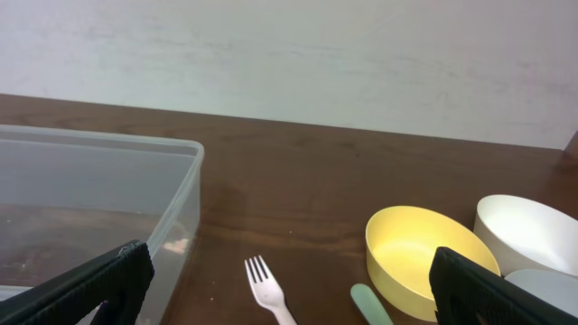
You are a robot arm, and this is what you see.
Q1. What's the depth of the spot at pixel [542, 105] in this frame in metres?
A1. 0.570 m

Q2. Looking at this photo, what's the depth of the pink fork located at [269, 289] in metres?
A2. 0.275 m

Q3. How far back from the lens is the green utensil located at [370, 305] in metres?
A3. 0.268 m

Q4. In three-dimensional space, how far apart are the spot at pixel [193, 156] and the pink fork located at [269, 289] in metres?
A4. 0.154 m

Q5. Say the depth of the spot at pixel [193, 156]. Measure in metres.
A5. 0.311 m

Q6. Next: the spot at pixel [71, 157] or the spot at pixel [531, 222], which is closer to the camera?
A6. the spot at pixel [71, 157]

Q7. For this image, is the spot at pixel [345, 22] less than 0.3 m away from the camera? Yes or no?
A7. no

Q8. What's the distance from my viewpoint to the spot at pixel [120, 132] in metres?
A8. 0.521 m

